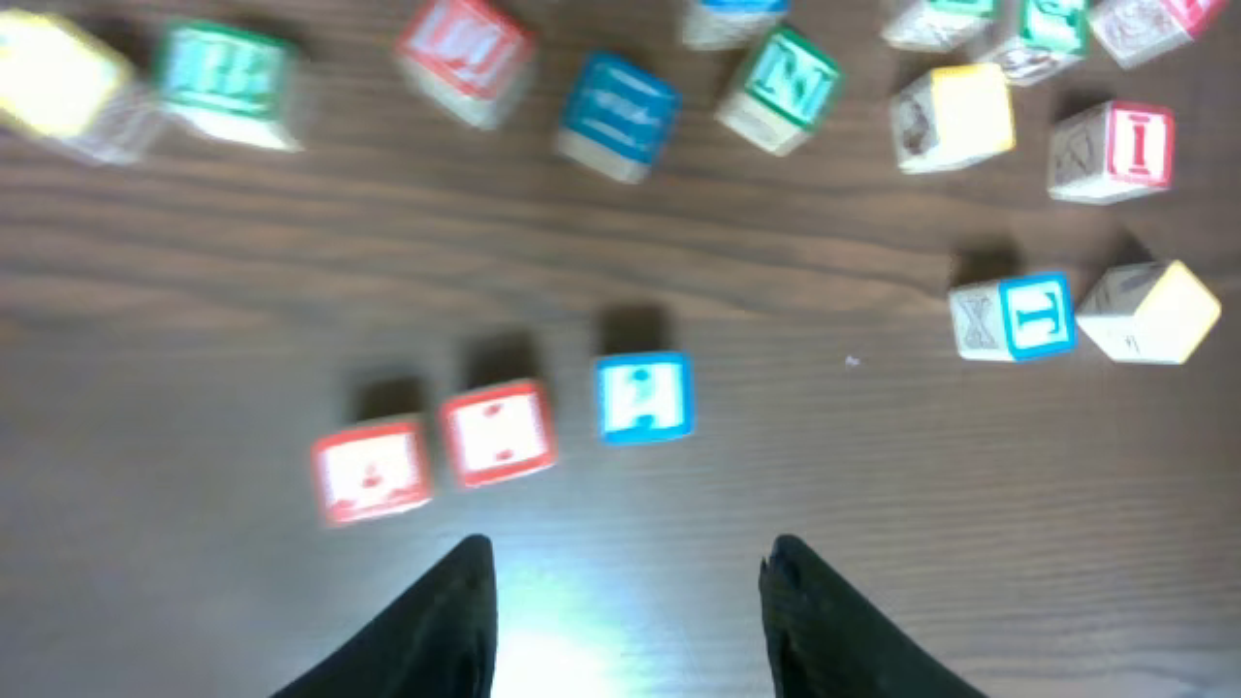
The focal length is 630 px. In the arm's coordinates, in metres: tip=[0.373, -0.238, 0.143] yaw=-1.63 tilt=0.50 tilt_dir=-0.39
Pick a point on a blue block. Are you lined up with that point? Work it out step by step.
Blue block: at (644, 380)
Where the gripper would land: (558, 450)
Gap right in the image ≈ 0.030 m
Gap up in the image ≈ 0.024 m
Image right, in the arm's axes = (cos(yaw), sin(yaw)) = (cos(-1.63), sin(-1.63)) = (-0.059, -0.998)
Image up, in the arm's axes = (-sin(yaw), cos(yaw)) = (0.998, -0.059)
Move = gap right · image right + gap up · image up = 0.030 · (-0.059, -0.998) + 0.024 · (0.998, -0.059) = (0.022, -0.031) m
Target = tip + move = (0.373, -0.238) + (0.022, -0.031) = (0.395, -0.269) m
Distance to move = √(0.022² + (-0.031)²) = 0.038 m
Lined up (within 0.02 m)? 0.038 ≥ 0.02, so no
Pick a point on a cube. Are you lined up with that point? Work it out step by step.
Cube: at (1148, 313)
Where the gripper would land: (558, 450)
Gap right in the image ≈ 0.237 m
Gap up in the image ≈ 0.052 m
Image right, in the arm's axes = (cos(yaw), sin(yaw)) = (cos(-1.63), sin(-1.63)) = (-0.059, -0.998)
Image up, in the arm's axes = (-sin(yaw), cos(yaw)) = (0.998, -0.059)
Move = gap right · image right + gap up · image up = 0.237 · (-0.059, -0.998) + 0.052 · (0.998, -0.059) = (0.038, -0.240) m
Target = tip + move = (0.373, -0.238) + (0.038, -0.240) = (0.411, -0.478) m
Distance to move = √(0.038² + (-0.240)²) = 0.243 m
Lined up (within 0.02 m)? 0.243 ≥ 0.02, so no
